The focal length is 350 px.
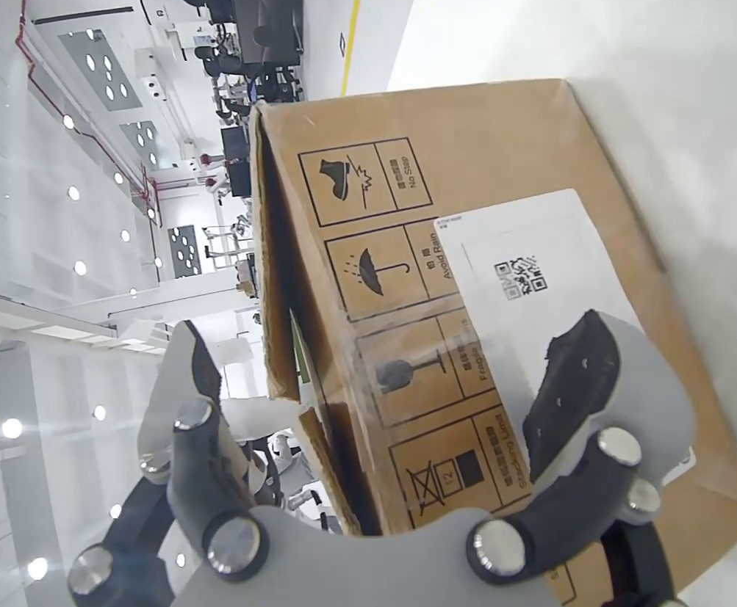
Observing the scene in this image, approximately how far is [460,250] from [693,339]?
11.5 centimetres

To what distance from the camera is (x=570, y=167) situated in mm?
157

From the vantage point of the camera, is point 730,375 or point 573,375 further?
point 730,375

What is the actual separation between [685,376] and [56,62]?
732.5 cm

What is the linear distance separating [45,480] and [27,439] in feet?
1.74

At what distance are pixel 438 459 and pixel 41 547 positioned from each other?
18.851 ft

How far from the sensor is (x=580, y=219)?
0.15 metres

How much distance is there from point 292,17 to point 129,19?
3.19m

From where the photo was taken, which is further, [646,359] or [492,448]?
[492,448]

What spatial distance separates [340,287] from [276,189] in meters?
0.05

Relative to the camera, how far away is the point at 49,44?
181.65 inches

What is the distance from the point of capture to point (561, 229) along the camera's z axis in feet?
0.48

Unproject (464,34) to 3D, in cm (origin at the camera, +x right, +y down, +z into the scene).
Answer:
(6.6, -18.9, 23.5)

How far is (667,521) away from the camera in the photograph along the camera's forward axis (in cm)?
12.5

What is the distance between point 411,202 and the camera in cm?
14.1

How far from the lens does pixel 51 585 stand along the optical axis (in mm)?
3565

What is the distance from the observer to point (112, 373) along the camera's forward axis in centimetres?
555.8

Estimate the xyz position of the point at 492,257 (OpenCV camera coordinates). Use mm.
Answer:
(50, -18, 140)

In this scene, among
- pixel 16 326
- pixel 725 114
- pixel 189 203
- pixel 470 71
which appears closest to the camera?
pixel 725 114

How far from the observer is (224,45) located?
3147 millimetres

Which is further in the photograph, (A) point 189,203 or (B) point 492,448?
(A) point 189,203

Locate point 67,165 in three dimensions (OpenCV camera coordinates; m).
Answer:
(-4.400, -2.013, 5.041)

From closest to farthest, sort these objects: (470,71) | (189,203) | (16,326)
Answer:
(470,71), (16,326), (189,203)
